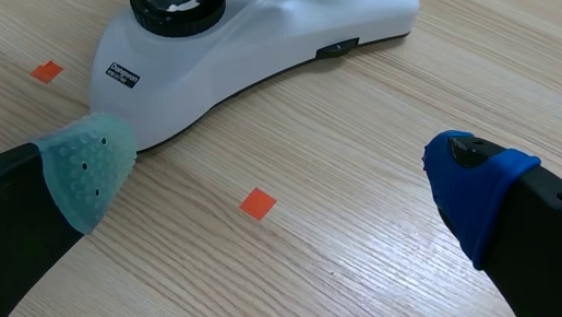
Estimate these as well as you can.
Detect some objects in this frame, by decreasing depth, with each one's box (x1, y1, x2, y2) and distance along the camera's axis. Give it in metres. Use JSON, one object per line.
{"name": "orange tape square", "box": [31, 60, 63, 84], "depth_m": 0.354}
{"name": "orange tape square", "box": [240, 188, 277, 221], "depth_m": 0.309}

